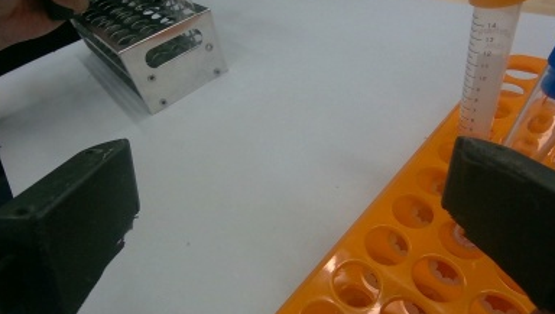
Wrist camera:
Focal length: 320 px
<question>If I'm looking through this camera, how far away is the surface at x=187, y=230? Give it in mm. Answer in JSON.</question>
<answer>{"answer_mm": 222}</answer>
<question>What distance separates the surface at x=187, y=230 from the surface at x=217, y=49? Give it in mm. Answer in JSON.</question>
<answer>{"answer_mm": 206}</answer>
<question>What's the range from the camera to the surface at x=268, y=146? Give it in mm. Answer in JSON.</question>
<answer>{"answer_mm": 267}</answer>
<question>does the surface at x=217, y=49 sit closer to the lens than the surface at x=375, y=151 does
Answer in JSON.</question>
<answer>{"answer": false}</answer>
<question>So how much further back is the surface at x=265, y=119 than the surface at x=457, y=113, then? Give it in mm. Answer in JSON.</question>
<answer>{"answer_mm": 104}</answer>
